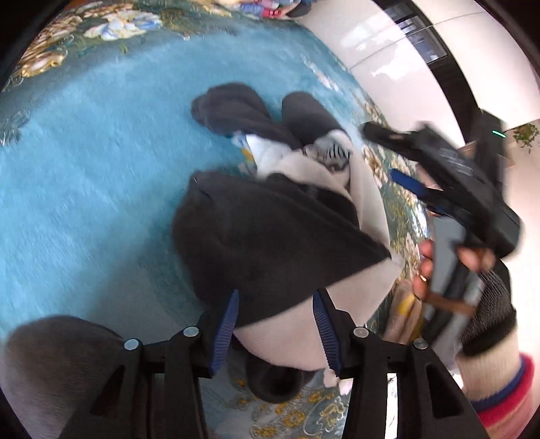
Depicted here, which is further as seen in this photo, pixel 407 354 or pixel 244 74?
pixel 244 74

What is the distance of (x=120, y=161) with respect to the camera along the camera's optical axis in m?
0.185

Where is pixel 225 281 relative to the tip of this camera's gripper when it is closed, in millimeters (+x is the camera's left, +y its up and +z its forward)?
(44, -6, 57)

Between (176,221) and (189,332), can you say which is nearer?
(189,332)

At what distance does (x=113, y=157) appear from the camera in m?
0.178

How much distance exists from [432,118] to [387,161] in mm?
1016

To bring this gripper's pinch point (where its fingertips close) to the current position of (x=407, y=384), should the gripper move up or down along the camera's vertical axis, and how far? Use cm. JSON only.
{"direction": "down", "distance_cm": 2.2}

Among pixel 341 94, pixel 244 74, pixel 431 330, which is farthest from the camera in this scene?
pixel 341 94

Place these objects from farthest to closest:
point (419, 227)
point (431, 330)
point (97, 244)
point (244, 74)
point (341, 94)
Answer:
point (419, 227) > point (341, 94) > point (244, 74) > point (97, 244) > point (431, 330)

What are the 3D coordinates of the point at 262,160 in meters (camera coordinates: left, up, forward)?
(0.014, 0.105, 0.270)

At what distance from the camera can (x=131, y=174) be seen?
0.192 meters

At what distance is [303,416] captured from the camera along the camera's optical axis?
0.803ft

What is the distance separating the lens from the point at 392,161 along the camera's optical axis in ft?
2.584

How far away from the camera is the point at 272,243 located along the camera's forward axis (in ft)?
0.649

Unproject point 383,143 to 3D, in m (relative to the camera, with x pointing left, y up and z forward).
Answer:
(-0.083, 0.071, 0.130)

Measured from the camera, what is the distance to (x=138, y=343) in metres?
0.065

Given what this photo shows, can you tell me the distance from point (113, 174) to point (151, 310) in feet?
0.512

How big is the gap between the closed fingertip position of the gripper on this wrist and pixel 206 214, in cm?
11.4

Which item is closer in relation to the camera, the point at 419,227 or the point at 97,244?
the point at 97,244

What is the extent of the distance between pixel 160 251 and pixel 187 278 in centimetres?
4.1

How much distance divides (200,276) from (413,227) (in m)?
0.906

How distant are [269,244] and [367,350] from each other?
0.143 metres

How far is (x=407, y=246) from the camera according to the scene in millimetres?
657

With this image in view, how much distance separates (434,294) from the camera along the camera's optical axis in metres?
0.132

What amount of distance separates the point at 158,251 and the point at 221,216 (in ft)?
0.259

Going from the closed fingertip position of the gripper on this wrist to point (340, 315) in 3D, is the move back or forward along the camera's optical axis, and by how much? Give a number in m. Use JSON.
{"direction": "back", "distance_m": 0.038}

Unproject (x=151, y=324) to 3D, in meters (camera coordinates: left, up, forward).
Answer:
(0.124, -0.089, 0.173)
